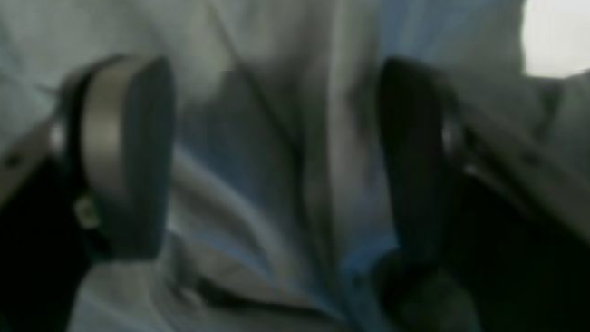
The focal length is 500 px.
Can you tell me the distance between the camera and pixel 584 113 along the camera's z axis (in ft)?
0.464

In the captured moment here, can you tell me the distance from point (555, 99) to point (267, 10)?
0.280 ft

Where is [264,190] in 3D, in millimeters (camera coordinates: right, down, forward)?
(-9, 6, 144)

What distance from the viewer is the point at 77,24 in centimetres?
13.8

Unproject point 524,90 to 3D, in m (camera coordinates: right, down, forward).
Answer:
(0.065, -0.022, 0.144)

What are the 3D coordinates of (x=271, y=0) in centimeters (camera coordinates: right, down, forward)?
(-0.7, -4.6, 13.3)

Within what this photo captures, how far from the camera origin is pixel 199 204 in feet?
0.486

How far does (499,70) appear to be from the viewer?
0.143 m

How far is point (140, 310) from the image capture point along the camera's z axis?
0.548ft

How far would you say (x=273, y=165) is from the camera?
144 mm

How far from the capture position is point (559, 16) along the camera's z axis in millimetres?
147

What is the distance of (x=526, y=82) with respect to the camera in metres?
0.145

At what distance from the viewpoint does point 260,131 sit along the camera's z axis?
0.142 metres
